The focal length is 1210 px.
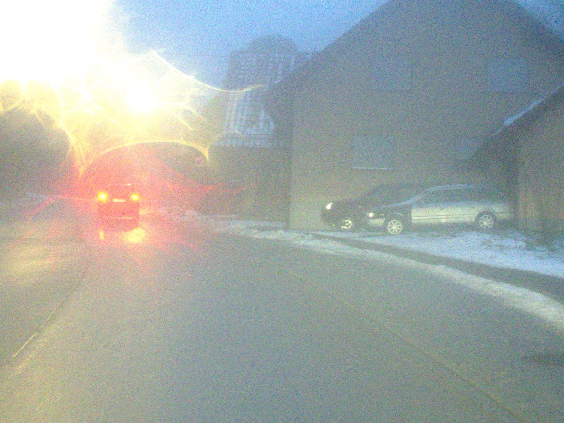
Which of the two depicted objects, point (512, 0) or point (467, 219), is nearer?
point (467, 219)

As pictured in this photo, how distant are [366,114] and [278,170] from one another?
957 centimetres

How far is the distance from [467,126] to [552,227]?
735 centimetres

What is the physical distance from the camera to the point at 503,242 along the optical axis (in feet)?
94.8

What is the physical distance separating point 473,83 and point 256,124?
442 inches

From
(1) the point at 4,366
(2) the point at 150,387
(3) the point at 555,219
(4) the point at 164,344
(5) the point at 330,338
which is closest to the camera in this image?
(2) the point at 150,387

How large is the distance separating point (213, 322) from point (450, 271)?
32.2 feet

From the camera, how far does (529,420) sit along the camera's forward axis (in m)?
8.32

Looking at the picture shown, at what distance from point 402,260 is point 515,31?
17605 millimetres

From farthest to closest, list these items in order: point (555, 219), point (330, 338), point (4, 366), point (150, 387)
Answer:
point (555, 219) > point (330, 338) > point (4, 366) > point (150, 387)

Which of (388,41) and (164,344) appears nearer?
(164,344)

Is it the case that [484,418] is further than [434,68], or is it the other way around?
[434,68]

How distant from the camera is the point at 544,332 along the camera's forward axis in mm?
13759

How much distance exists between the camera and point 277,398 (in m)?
8.82

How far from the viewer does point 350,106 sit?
41613mm

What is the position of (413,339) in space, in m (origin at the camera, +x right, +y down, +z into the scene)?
(1.38, 1.33, 12.67)

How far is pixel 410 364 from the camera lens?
10.9 meters

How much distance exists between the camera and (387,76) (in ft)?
136

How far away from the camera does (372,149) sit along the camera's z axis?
41.5 meters

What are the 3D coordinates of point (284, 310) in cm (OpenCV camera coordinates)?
(3, 124, 1526)

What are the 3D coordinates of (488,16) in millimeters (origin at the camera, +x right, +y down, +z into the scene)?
(7081, -6623, 41422)

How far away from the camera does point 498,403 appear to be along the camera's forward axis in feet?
29.6

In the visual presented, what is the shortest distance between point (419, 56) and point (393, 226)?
26.6ft
